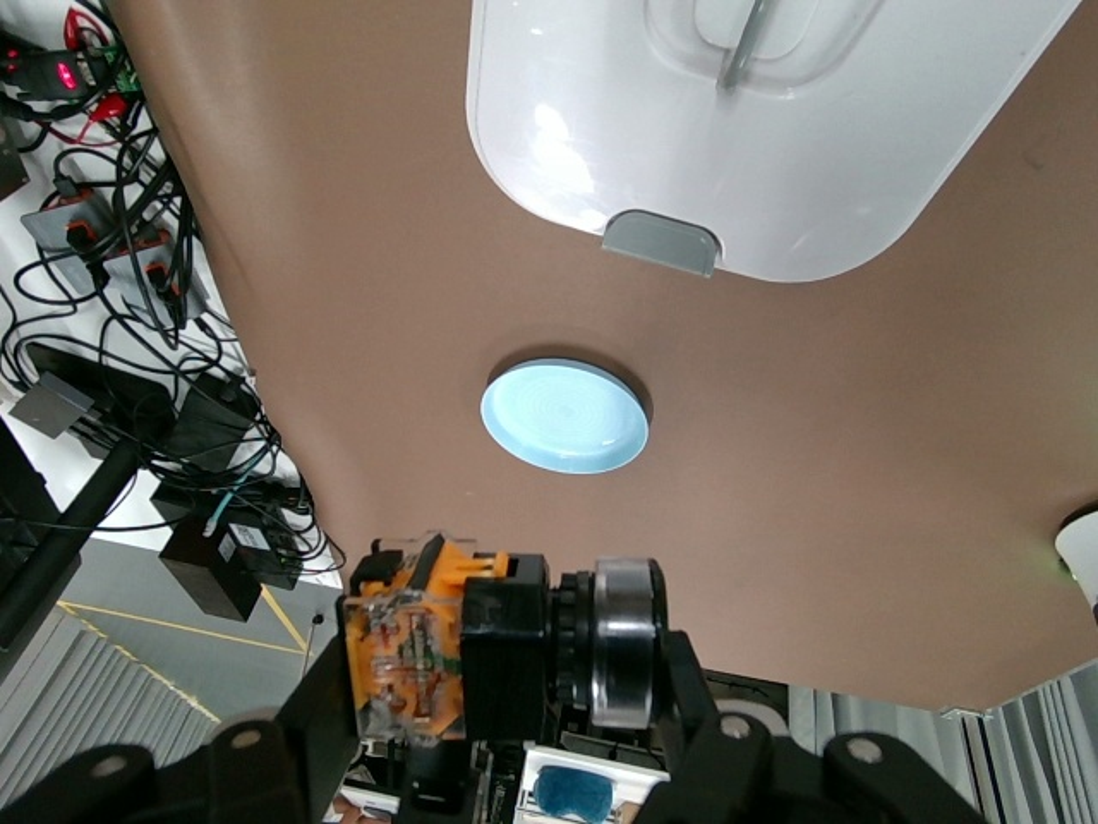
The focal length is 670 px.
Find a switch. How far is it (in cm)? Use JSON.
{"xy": [412, 661], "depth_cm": 13.5}
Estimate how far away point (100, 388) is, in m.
0.881
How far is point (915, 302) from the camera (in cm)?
54.9
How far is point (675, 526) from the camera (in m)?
0.884
